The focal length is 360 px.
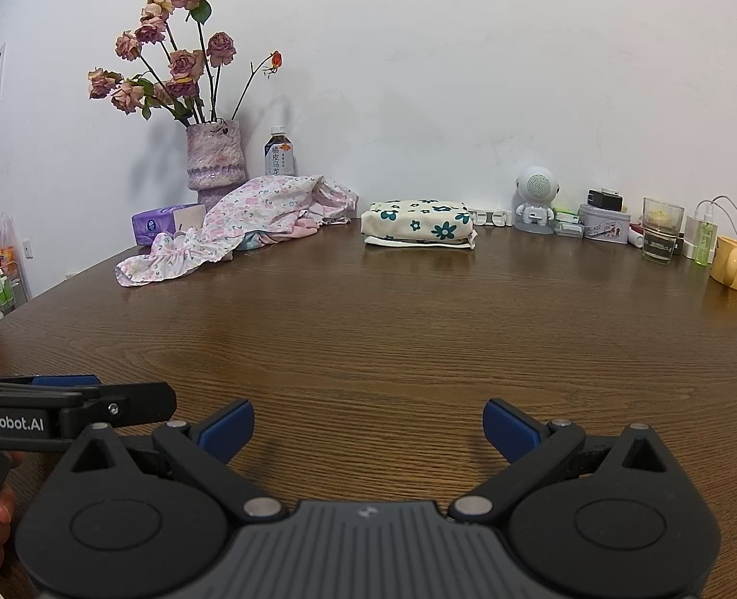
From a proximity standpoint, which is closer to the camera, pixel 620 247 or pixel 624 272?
pixel 624 272

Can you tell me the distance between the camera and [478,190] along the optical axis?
0.714 m

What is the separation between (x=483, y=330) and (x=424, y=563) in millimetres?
264

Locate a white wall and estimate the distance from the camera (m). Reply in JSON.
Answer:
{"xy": [467, 85], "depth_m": 0.634}

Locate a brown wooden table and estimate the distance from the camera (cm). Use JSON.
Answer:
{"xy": [370, 336], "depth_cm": 28.7}

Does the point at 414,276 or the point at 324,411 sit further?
the point at 414,276

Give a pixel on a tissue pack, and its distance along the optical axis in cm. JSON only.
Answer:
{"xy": [150, 228], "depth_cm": 61.4}

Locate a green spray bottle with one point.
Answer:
(704, 242)

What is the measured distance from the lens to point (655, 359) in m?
0.228

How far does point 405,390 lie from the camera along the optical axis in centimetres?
22.0

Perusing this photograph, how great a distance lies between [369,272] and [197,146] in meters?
0.527

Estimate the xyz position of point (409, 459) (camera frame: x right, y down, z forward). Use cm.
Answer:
(2.0, 8.0, 16.7)

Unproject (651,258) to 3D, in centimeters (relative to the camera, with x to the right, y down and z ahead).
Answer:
(51.6, -8.1, 50.6)

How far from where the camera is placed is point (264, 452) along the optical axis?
0.564 feet

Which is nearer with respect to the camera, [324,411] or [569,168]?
[324,411]

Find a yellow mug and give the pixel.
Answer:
(733, 263)

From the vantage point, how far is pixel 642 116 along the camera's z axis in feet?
1.806

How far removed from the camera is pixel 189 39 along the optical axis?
680mm

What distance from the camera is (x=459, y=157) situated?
69.7 cm

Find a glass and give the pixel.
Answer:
(662,230)

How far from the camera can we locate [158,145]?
2.680 feet

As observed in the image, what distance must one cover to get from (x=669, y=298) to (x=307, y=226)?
0.590m

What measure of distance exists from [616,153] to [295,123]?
72.0 centimetres
